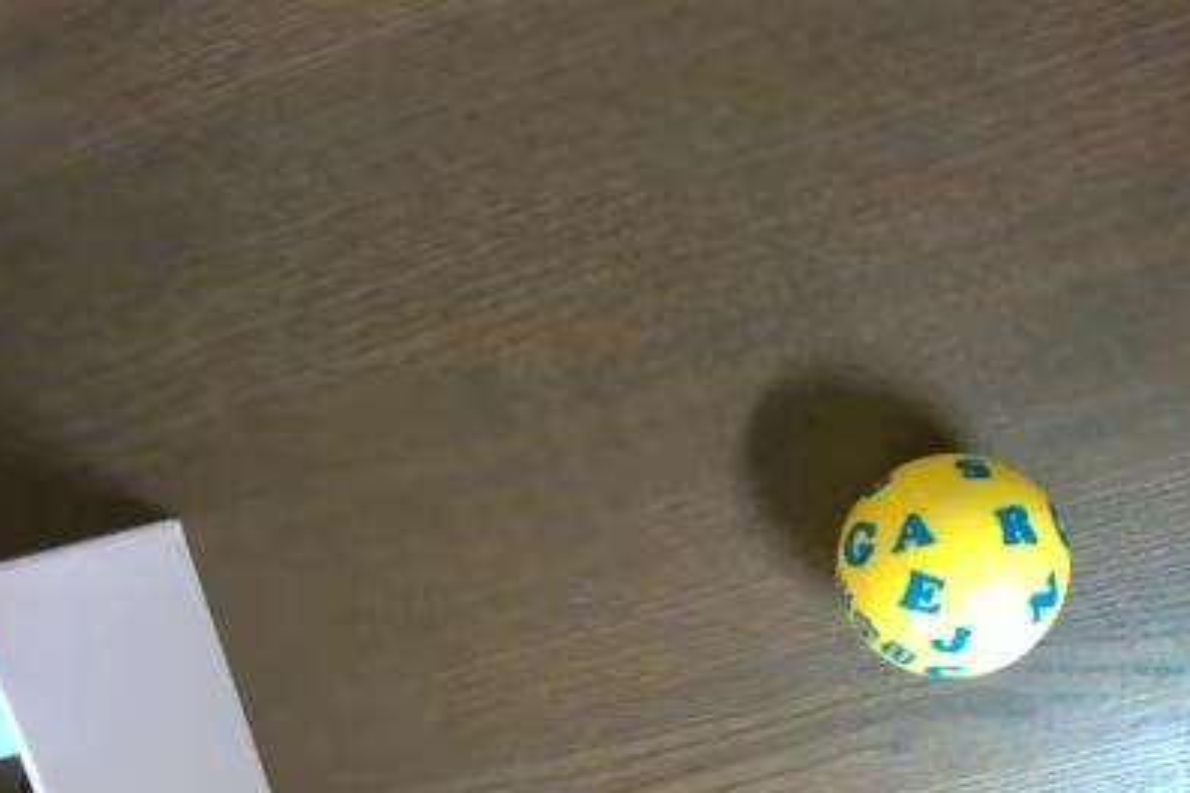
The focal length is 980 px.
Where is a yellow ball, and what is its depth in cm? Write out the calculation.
Pixel: (951, 575)
Endpoints: (839, 566), (1068, 566)
Span in the image = 1068 − 839 = 229 px
Actual span ≈ 6.2 cm
Distance = focal length × actual span ÷ span in the image = 980 × 6.2 ÷ 229 = 26.5 cm
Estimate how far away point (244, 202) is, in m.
0.322
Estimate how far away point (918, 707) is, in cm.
33.3
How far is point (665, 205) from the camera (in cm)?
31.3
